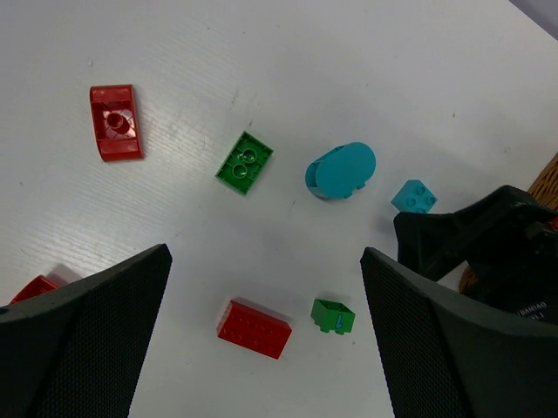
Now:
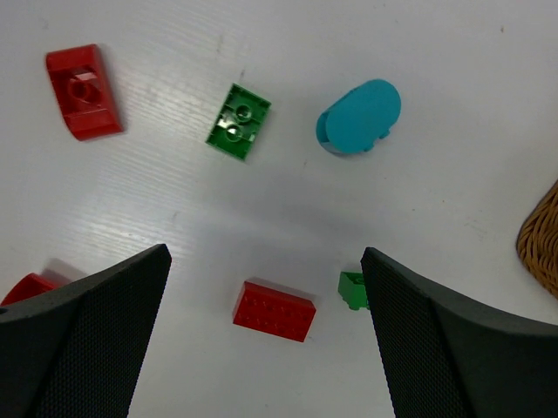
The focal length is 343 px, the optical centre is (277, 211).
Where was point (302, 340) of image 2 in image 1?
[277, 357]
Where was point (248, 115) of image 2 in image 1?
[252, 158]
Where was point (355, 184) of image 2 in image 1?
[333, 224]
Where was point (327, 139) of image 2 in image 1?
[315, 185]
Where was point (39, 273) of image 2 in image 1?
[46, 276]
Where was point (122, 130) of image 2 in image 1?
[142, 157]
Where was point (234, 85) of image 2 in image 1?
[244, 132]
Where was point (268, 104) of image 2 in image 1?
[271, 151]
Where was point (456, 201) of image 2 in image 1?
hidden
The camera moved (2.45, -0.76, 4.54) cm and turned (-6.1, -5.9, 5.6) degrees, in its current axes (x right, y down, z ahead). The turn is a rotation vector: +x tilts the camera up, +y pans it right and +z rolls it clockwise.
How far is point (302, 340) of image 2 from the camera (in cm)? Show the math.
In image 1: (277, 357)
Lens distortion: small
Without the rotation = (277, 357) rotated by (6.1, 5.9, -5.6) degrees = (324, 314)
Parallax in y = 314 − 340 = -26 px
Pixels from centre = 314 − 211 = 103 px
Depth = (focal length × move down − pixels from centre × move ahead) ÷ parallax = (343 × (-0.76) − 103 × 4.54) ÷ (-26) = (-260.68 − 467.62) ÷ (-26) = -728.3 ÷ (-26) = 28.0 cm
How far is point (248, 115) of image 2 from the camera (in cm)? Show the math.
In image 1: (252, 158)
Lens distortion: small
Without the rotation = (252, 158) rotated by (6.1, 5.9, -5.6) degrees = (280, 121)
Parallax in x = 280 − 248 = 32 px
Pixels from centre = 280 − 277 = 3 px
Depth = (focal length × move right − pixels from centre × move ahead) ÷ parallax = (343 × 2.45 − 3 × 4.54) ÷ 32 = (840.35 − 13.62) ÷ 32 = 826.73 ÷ 32 = 25.8 cm
